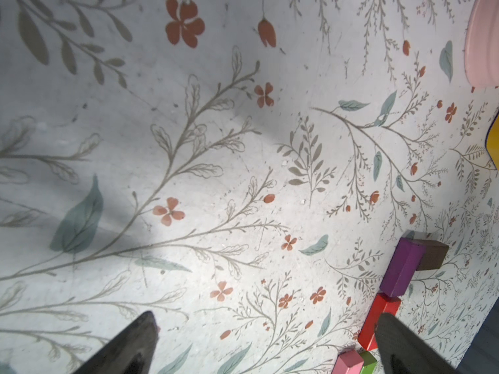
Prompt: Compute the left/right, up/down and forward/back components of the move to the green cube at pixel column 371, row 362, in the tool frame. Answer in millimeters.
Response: Move 122 millimeters to the right, 193 millimeters down and 90 millimeters forward.

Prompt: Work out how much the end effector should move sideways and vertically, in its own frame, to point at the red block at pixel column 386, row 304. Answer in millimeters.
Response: The alignment correction needed for the red block at pixel column 386, row 304 in the tool frame is 125 millimeters to the right and 113 millimeters down.

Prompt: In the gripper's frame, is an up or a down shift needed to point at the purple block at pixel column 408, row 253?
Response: Move down.

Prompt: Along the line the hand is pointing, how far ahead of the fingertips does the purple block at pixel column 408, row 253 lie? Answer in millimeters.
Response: 114 millimeters along the approach axis.

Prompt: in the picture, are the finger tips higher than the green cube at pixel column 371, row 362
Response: Yes.

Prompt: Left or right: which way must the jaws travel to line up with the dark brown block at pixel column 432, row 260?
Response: Right, no doubt.

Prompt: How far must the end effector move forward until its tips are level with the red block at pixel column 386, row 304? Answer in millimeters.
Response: 100 millimeters along the approach axis.

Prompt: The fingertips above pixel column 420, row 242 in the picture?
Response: No.

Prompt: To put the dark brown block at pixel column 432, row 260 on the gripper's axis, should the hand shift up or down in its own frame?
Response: Shift down.

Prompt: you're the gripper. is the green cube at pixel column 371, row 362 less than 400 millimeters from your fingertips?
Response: yes

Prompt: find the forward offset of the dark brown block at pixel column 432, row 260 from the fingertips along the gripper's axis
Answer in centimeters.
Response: 13 centimeters in the pointing direction.

